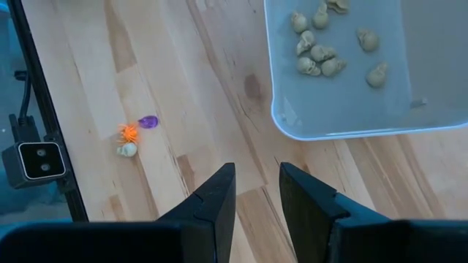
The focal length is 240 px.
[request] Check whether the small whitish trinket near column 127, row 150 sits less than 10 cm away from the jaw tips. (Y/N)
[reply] N.
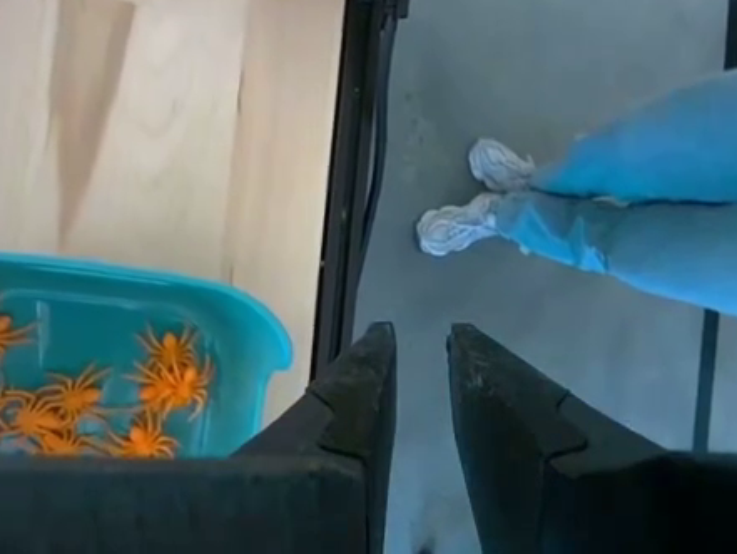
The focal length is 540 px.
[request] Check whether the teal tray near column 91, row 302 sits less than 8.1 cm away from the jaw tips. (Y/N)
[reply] N.
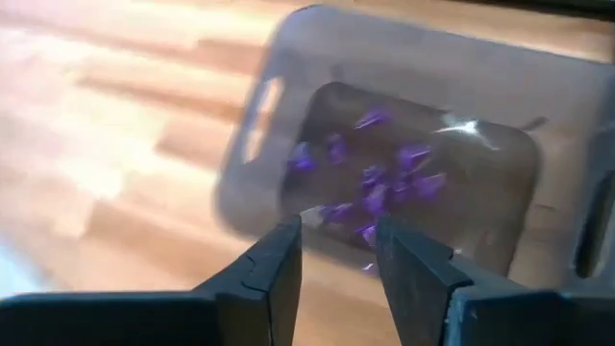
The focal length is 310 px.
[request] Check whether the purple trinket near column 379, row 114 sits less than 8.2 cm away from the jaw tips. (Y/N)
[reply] N.
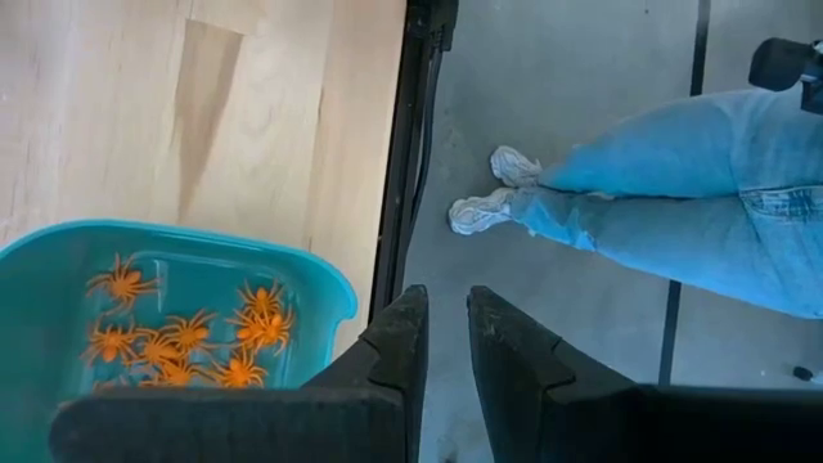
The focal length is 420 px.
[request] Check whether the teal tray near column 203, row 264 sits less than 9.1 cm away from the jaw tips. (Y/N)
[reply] N.
